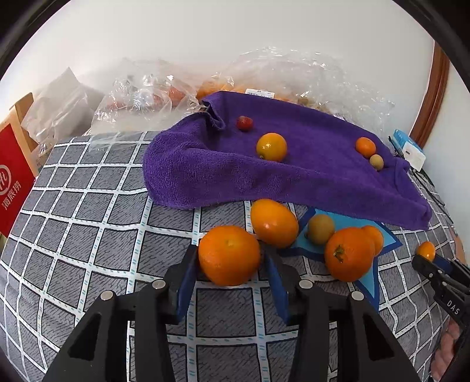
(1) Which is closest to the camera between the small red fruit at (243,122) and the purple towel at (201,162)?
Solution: purple towel
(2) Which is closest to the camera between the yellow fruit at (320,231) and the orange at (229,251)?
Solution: orange
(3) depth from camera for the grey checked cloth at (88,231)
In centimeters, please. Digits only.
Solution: 11.7
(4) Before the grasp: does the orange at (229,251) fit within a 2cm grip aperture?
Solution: Nope.
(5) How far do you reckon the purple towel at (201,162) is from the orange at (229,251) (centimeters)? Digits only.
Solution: 6.8
